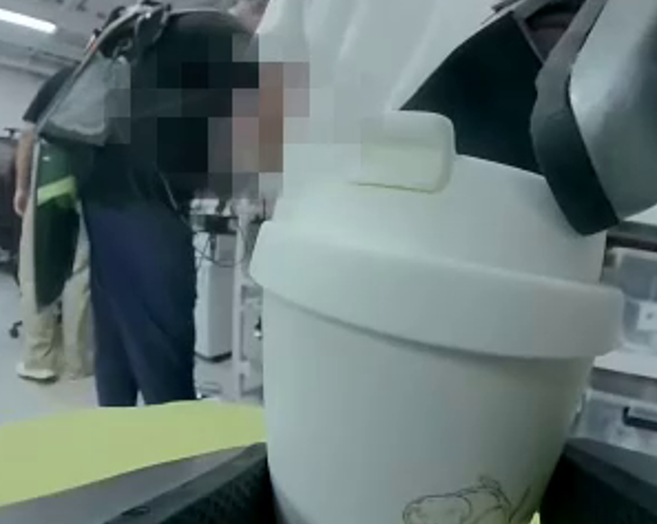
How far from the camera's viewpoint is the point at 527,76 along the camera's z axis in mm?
104

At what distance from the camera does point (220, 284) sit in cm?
199.3

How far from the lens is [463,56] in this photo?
109 millimetres

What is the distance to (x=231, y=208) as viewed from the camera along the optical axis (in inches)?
78.73

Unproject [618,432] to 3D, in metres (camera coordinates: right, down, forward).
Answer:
(0.839, 0.513, 0.685)

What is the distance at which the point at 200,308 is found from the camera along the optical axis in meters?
2.01

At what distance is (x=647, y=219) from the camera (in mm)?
650

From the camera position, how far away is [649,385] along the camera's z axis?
0.67 m

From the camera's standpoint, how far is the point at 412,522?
69 mm

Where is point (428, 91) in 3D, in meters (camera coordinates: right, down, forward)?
(0.036, -0.067, 0.119)

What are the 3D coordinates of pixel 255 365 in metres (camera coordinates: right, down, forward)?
(-0.358, 0.491, 1.577)

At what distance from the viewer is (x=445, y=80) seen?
0.11 m

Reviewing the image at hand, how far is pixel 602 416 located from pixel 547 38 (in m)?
1.11
